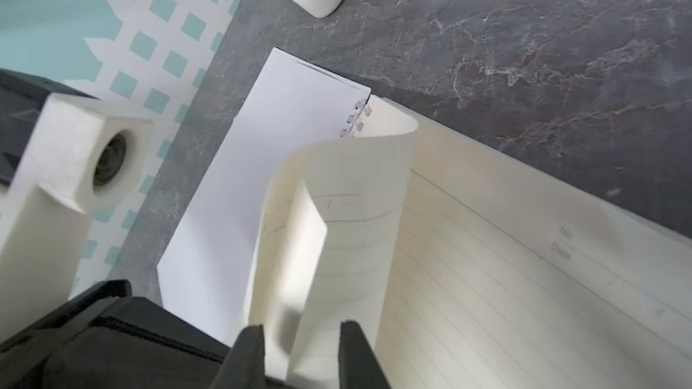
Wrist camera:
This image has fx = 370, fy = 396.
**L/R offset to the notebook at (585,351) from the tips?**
right 9.5cm

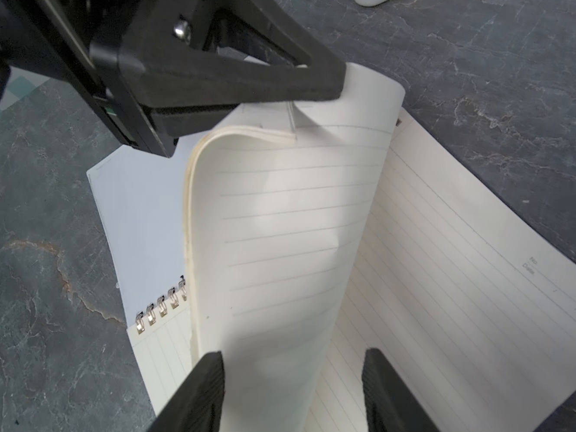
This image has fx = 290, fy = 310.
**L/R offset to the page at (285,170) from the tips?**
left 0.3cm

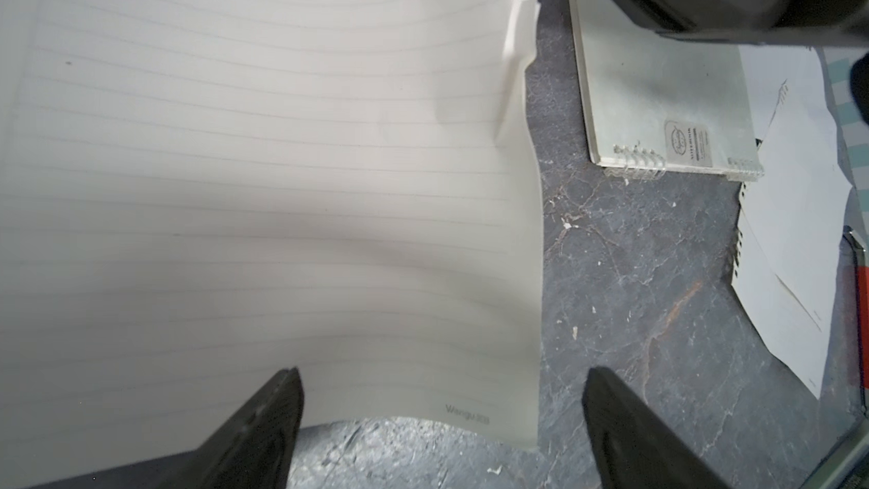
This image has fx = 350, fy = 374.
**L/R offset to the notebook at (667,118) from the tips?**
right 16.6cm

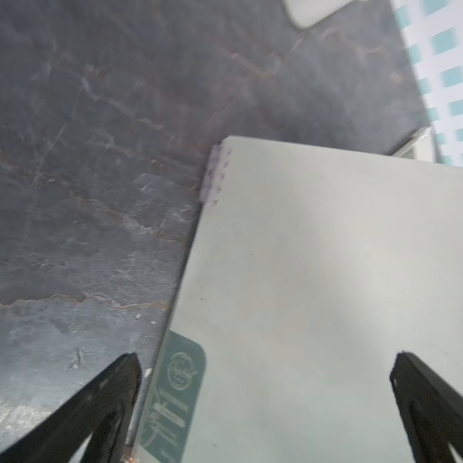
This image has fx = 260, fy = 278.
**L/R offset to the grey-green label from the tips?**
left 5.8cm

